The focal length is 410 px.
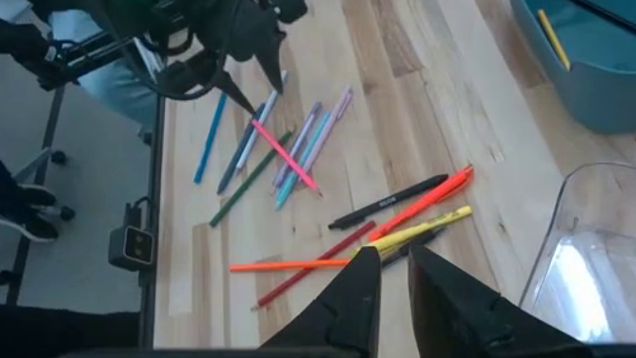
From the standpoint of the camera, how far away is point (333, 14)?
633 millimetres

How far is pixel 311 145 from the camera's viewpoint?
0.532 metres

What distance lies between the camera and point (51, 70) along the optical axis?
82.0 centimetres

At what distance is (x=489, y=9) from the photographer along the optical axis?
1.715ft

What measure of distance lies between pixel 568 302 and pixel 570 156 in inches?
5.85

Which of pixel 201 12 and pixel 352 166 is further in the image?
pixel 352 166

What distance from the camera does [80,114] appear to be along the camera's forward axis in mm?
2278

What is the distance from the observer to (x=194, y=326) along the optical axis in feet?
1.590

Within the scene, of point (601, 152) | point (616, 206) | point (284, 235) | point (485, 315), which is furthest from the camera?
point (284, 235)

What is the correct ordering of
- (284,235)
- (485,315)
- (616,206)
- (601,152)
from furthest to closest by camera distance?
(284,235) → (601,152) → (616,206) → (485,315)

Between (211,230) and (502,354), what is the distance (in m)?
0.513

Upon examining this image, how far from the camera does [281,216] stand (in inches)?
19.92

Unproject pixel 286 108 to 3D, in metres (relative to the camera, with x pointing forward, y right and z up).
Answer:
(0.582, -0.043, 0.097)

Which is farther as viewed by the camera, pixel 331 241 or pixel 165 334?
pixel 165 334

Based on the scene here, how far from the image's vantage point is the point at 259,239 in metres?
0.503

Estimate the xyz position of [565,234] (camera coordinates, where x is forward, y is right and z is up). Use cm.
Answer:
(37.2, 23.6, -5.3)

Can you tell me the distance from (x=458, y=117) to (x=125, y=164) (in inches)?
71.65

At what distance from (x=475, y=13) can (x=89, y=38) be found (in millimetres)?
713

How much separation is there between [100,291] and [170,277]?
1366 millimetres

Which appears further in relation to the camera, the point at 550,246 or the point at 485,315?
the point at 550,246

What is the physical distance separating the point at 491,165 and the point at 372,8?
1.026 ft

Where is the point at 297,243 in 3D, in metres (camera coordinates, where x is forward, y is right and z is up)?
(0.481, -0.023, -0.075)

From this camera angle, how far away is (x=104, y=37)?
0.818 m
